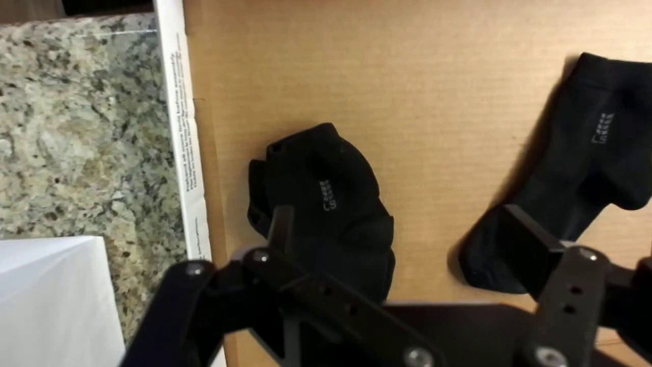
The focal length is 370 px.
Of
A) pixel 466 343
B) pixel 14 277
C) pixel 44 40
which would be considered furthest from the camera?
pixel 44 40

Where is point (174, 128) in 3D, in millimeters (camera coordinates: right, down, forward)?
(-103, -37, 250)

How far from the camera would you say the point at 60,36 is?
26.8 cm

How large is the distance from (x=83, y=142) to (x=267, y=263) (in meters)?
0.24

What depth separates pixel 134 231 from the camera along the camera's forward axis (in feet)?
0.98

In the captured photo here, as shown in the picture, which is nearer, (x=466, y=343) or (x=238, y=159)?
(x=466, y=343)

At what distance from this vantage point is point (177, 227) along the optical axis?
11.89 inches

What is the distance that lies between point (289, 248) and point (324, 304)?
0.04 m

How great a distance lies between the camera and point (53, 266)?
24.4 cm

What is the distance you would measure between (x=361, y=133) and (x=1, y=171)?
0.901 feet

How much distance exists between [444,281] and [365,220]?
10.2 centimetres

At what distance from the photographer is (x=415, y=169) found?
0.30m

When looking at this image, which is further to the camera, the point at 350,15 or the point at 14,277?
the point at 350,15

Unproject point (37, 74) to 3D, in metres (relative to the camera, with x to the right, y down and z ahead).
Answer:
(-0.211, -0.080, 0.272)

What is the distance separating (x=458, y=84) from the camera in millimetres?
290

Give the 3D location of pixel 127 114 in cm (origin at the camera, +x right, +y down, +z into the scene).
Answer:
(-15.1, -5.3, 28.2)

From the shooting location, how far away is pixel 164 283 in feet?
0.34

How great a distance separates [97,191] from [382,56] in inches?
9.57

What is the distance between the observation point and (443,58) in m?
0.28

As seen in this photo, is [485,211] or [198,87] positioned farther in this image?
[485,211]

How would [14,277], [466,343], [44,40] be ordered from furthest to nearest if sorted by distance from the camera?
[44,40]
[14,277]
[466,343]

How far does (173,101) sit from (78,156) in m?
0.10

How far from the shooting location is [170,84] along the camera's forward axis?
24.7 cm
